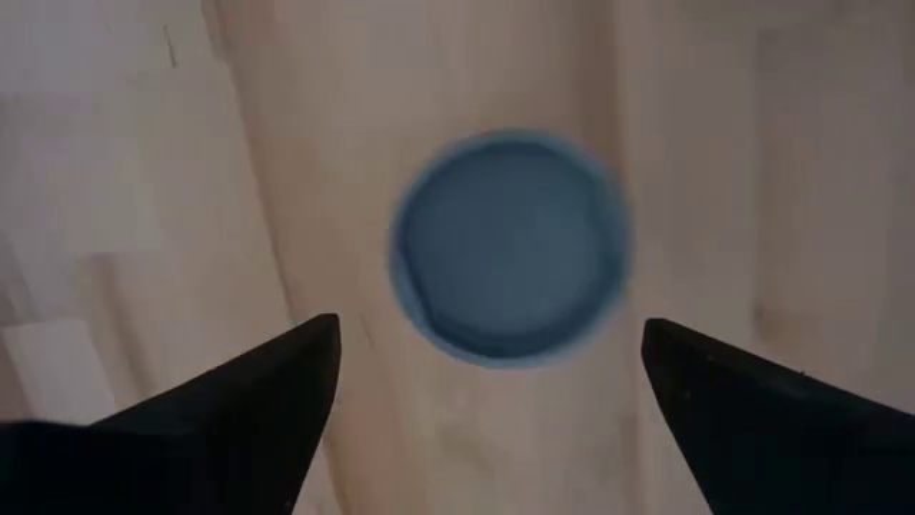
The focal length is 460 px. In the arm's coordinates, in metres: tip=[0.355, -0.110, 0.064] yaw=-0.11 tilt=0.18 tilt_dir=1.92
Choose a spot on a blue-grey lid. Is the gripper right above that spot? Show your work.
Blue-grey lid: at (511, 246)
Where the gripper would land: (503, 275)
Offset right in the image ≈ 0.003 m
Offset up in the image ≈ 0.011 m
Image right, in the arm's axes = (cos(yaw), sin(yaw)) = (cos(-0.11), sin(-0.11)) = (0.994, -0.110)
Image up, in the arm's axes = (-sin(yaw), cos(yaw)) = (0.110, 0.994)
Move = offset right × image right + offset up × image up = 0.003 × (0.994, -0.110) + 0.011 × (0.110, 0.994) = (0.004, 0.011) m
New position = tip + move = (0.355, -0.110) + (0.004, 0.011) = (0.359, -0.099) m
Distance to move = √(0.004² + 0.011²) = 0.012 m
Lined up (within 0.02 m)? 0.012 < 0.02, so yes
